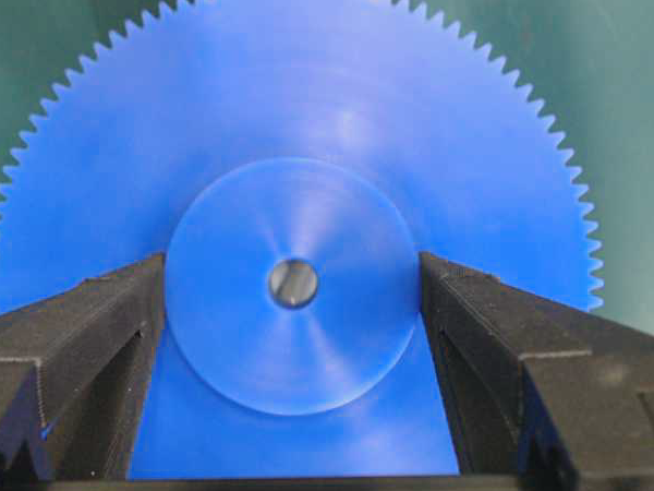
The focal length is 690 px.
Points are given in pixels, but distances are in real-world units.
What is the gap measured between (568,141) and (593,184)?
0.74 inches

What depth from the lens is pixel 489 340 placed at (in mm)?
114

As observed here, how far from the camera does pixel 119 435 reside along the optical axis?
0.134 m

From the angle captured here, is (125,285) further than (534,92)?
No

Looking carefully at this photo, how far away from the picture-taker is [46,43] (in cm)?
25.8

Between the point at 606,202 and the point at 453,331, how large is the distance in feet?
0.479

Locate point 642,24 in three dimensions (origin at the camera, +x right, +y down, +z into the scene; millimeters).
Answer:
(108, -76, 238)

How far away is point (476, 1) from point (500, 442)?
0.169 meters

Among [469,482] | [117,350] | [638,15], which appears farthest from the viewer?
[638,15]

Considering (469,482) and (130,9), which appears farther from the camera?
(130,9)

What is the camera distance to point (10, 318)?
0.380 ft

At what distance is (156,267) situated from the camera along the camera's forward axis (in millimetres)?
154

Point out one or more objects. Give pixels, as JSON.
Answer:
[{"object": "large gear", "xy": [305, 144]}]

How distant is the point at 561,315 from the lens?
0.377 feet

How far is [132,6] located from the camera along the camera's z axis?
251 millimetres

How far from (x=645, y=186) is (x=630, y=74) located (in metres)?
0.041

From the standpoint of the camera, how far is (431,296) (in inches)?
6.01

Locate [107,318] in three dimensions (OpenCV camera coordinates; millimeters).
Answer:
(-40, 13, 126)
